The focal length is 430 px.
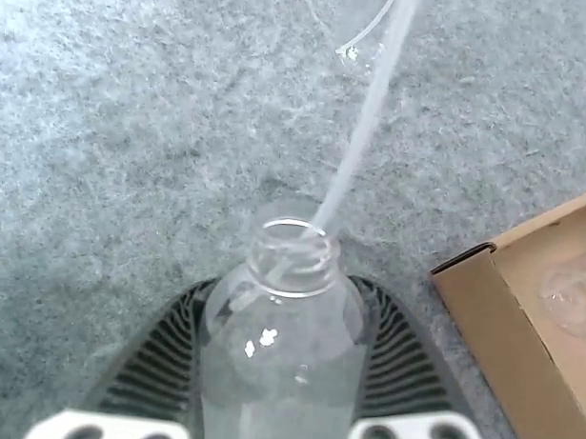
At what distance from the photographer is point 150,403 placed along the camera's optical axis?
0.083 meters

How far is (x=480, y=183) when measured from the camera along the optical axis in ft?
0.824

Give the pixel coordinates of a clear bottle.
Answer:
[283,324]

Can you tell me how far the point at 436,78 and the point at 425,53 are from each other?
0.065ft

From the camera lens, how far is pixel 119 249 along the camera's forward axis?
20.0 centimetres

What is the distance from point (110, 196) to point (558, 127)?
0.276 m

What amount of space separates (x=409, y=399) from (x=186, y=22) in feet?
0.797

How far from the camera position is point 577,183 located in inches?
10.44

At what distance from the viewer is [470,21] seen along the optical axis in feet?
0.991

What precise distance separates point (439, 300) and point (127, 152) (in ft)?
0.577

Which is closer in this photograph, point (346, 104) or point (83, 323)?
point (83, 323)

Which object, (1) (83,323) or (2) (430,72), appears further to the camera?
(2) (430,72)

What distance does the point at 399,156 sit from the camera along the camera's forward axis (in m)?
0.249

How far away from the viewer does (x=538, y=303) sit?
230 mm

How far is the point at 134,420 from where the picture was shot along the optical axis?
7.7cm

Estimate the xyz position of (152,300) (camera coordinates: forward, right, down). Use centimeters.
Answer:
(19.3, -6.2, 3.6)

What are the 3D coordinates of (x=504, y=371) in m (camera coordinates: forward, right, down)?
(0.196, 0.098, 0.070)
